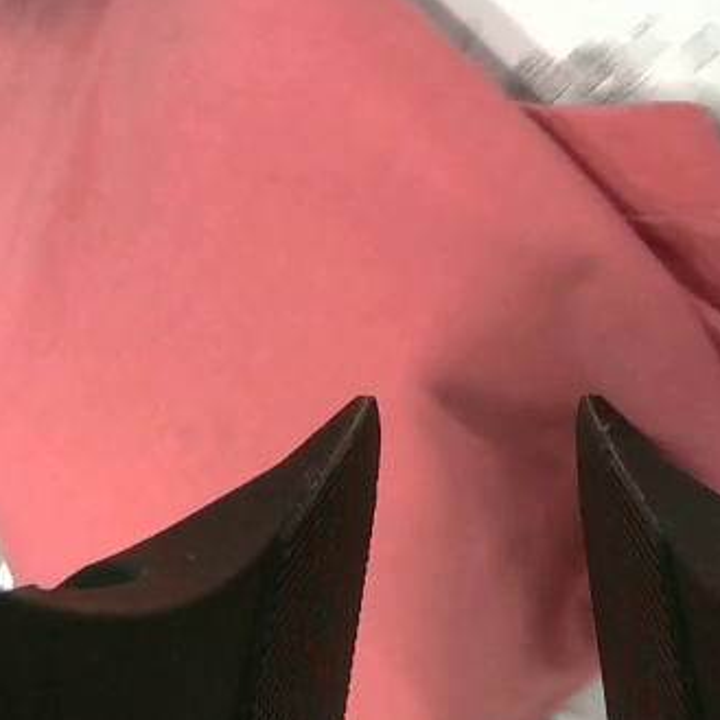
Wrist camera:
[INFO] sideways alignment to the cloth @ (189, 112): Left: 6.8 centimetres
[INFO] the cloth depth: 20.0 centimetres
